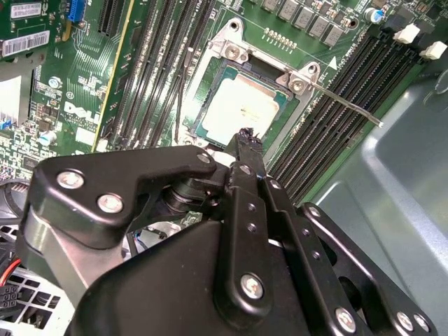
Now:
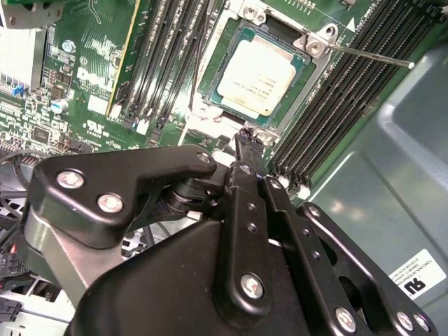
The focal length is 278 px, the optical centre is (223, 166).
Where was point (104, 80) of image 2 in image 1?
[91, 113]
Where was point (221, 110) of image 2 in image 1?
[207, 142]
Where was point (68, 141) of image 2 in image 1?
hidden
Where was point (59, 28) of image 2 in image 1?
[46, 65]
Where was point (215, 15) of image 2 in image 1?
[198, 53]
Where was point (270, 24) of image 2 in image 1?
[253, 63]
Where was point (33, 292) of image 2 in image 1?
[22, 319]
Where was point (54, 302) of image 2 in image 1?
[43, 329]
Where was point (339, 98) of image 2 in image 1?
[323, 131]
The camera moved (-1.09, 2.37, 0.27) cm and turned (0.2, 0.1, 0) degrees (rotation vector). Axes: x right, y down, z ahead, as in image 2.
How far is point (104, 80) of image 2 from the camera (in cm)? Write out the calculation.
Match in image 1: (91, 113)
Lens distortion: small
Without the rotation = (91, 113) rotated by (-0.2, -0.1, 0) degrees = (90, 114)
Shift in y = 114 - 80 = 34 px
Pixels from centre = 114 - 166 = -52 px
Depth = (focal length · move down - pixels from centre · move ahead) / shift = (278 · 2.37 - (-52) · 0.27) / 34 = (658.86 - (-14.04)) / 34 = 672.9 / 34 = 19.8 cm
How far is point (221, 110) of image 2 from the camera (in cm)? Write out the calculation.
Match in image 1: (207, 142)
Lens distortion: small
Without the rotation = (207, 142) rotated by (-0.2, -0.1, 0) degrees = (207, 143)
Shift in y = 143 - 110 = 33 px
Pixels from centre = 143 - 166 = -23 px
Depth = (focal length · move down - pixels from centre · move ahead) / shift = (278 · 2.37 - (-23) · 0.27) / 33 = (658.86 - (-6.21)) / 33 = 665.07 / 33 = 20.2 cm
